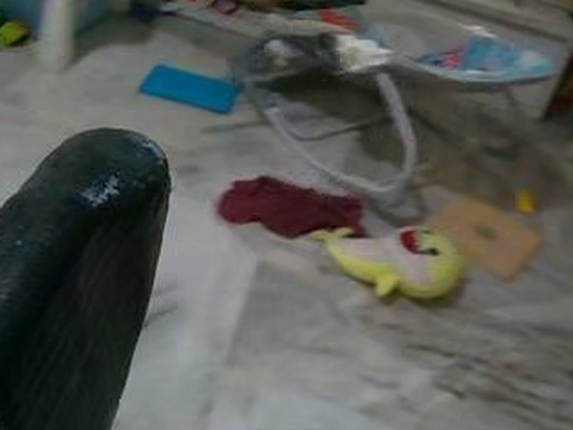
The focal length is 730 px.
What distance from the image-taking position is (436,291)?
1.275m

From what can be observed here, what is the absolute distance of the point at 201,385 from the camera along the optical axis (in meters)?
1.085

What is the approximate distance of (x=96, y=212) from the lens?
7.9 centimetres

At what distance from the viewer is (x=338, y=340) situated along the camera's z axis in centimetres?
120.3

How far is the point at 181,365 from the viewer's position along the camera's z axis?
3.627 ft

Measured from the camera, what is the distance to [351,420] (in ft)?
3.579

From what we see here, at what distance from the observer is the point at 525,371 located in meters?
1.235

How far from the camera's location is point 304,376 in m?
1.135

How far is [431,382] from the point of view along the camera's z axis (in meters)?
1.176
